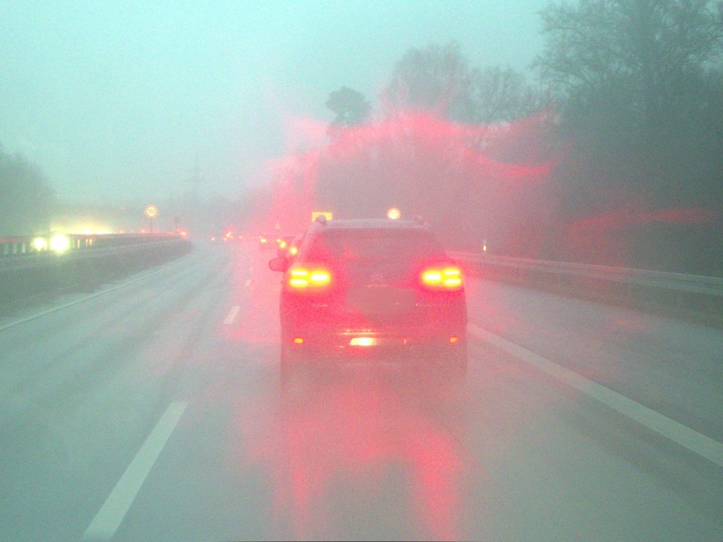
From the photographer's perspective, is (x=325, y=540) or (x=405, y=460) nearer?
(x=325, y=540)

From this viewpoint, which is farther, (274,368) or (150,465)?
(274,368)

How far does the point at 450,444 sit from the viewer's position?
44.6 feet

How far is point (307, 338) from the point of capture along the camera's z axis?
13.7 m

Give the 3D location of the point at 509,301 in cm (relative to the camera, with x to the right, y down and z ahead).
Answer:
(131, 27, 1381)

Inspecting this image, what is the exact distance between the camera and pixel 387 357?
13.5 meters

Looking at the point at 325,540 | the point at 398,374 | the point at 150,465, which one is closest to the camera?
the point at 325,540

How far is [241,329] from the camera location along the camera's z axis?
44.6 feet

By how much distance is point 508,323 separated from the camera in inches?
540

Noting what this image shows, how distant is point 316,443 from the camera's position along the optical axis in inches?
534

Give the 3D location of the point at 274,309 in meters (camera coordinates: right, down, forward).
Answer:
(-0.77, 0.34, 13.75)

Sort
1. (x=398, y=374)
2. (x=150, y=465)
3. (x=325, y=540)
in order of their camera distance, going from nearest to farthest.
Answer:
1. (x=325, y=540)
2. (x=150, y=465)
3. (x=398, y=374)

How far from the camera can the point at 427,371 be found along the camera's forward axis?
13.6 m

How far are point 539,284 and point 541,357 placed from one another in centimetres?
67

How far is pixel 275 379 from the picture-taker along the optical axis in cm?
1356

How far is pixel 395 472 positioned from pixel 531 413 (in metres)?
1.30

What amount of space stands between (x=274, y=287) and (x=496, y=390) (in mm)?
2168

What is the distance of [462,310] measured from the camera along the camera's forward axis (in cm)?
1358

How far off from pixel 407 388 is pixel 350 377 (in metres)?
0.51

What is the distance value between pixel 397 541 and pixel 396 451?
5981 mm

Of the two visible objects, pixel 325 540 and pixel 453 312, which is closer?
pixel 325 540

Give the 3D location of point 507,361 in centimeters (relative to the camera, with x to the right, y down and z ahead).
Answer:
(129, 80, 1377)

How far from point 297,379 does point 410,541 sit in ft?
19.7
